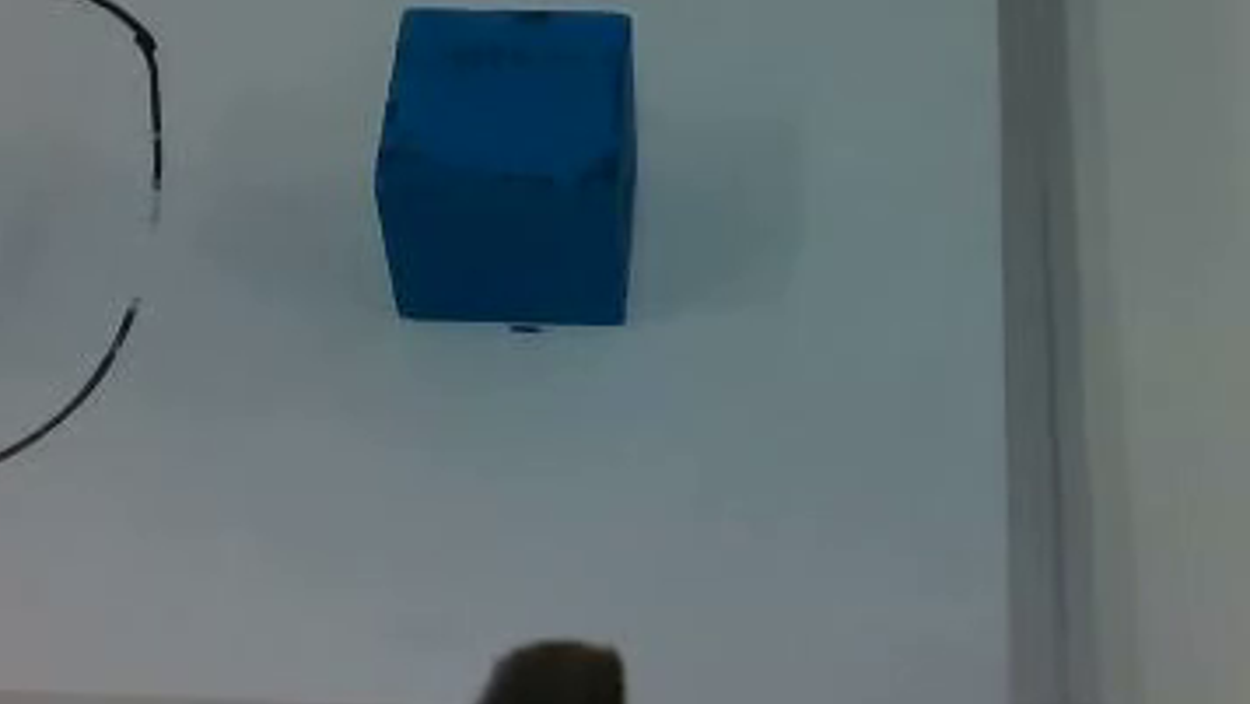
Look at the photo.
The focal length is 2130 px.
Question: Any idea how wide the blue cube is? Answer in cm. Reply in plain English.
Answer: The blue cube is roughly 5.2cm across.

